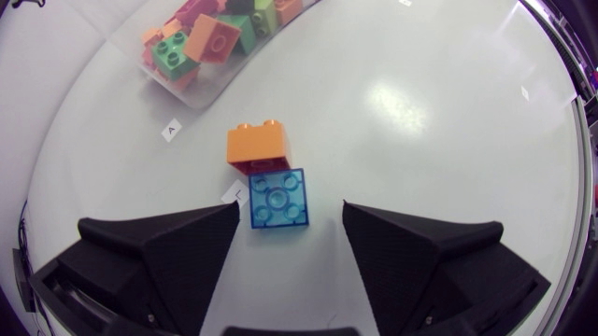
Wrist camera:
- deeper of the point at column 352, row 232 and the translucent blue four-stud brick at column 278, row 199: The translucent blue four-stud brick at column 278, row 199
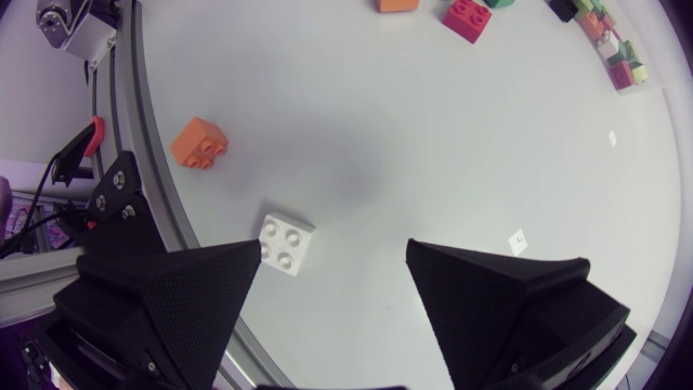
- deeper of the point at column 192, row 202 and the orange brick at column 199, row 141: The point at column 192, row 202
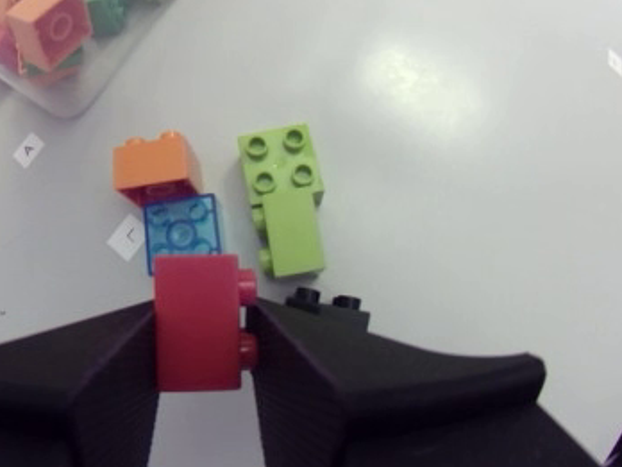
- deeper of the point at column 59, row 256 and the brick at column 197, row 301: The point at column 59, row 256
